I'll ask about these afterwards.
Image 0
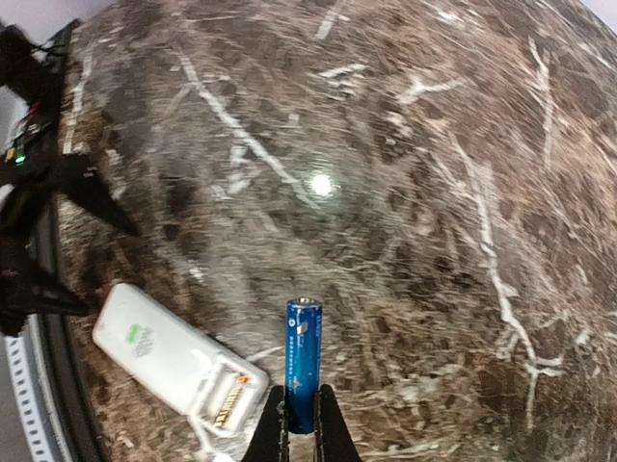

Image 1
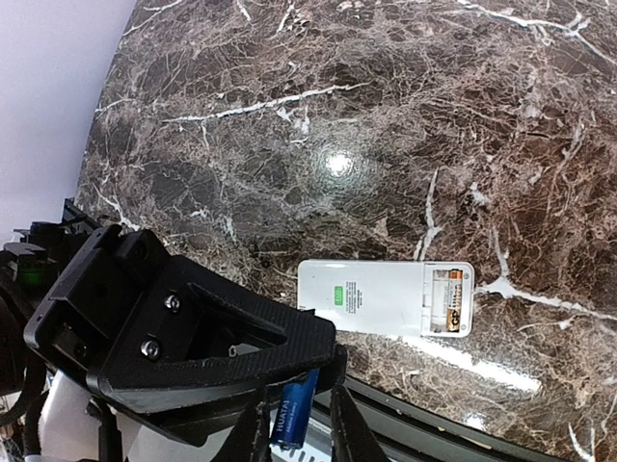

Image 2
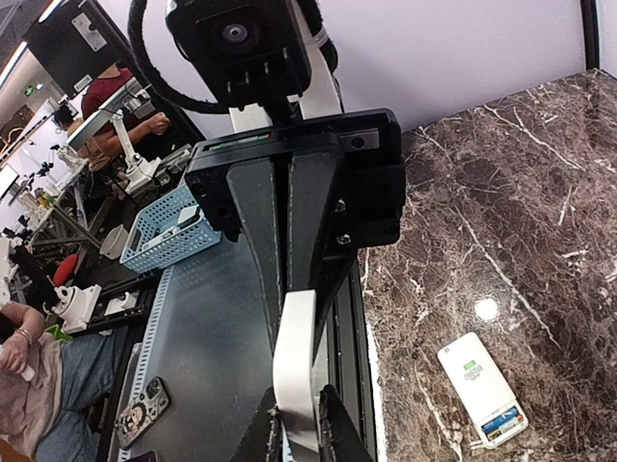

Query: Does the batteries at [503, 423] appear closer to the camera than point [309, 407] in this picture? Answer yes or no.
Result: No.
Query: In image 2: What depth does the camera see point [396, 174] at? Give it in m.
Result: Maybe 0.147 m.
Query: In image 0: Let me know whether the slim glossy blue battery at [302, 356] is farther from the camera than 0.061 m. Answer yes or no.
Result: Yes.
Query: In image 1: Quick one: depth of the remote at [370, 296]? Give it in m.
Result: Roughly 0.236 m.
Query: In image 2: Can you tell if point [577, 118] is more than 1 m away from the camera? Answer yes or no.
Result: No.
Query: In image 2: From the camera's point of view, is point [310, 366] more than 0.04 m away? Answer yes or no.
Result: Yes.
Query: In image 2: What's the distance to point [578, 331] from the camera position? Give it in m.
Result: Looks like 0.285 m.
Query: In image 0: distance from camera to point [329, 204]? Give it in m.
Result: Around 0.235 m.
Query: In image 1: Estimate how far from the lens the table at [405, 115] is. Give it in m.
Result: Approximately 0.245 m.
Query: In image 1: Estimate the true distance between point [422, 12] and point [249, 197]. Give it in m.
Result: Looks like 0.241 m.
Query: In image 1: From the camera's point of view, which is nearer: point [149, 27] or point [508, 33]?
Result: point [508, 33]
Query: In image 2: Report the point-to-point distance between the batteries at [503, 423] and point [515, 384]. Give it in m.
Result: approx 0.052 m
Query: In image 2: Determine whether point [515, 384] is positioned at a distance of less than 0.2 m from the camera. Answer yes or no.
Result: No.
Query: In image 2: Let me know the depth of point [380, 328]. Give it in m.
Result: 0.433 m, roughly.
